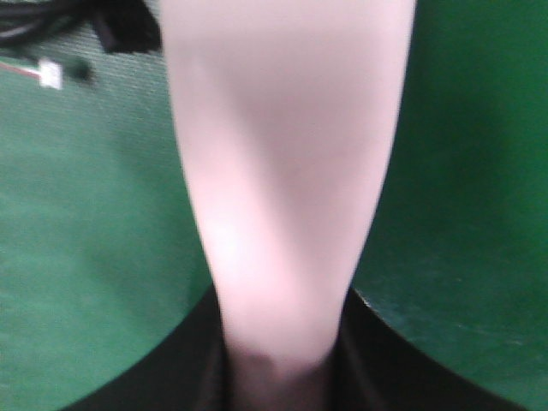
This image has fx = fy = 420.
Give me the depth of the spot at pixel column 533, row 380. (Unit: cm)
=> 19 cm
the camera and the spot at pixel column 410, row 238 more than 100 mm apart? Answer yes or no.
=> Yes
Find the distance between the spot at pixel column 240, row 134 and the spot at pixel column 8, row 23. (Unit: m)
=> 0.08 m
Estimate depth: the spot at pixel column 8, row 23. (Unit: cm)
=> 11 cm
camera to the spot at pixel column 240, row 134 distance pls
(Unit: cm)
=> 8 cm
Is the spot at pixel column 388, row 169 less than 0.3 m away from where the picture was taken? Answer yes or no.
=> Yes
